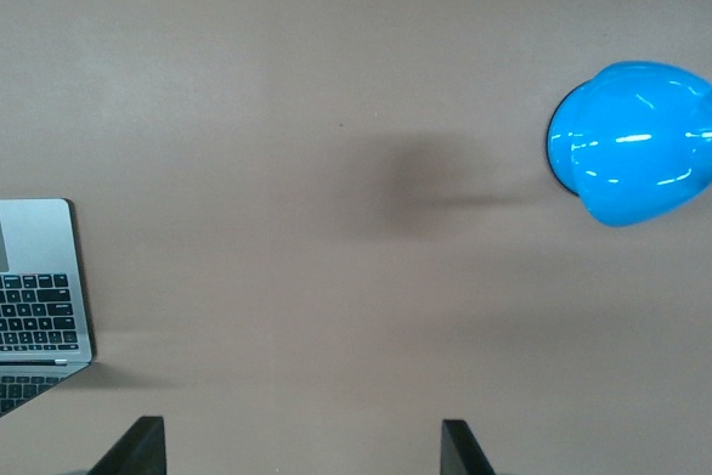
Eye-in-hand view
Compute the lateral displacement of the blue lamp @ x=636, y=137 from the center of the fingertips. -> Right: 8.4 inches
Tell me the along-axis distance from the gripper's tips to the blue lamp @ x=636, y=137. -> 6.5 inches
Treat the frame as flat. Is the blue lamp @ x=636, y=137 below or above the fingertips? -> Above
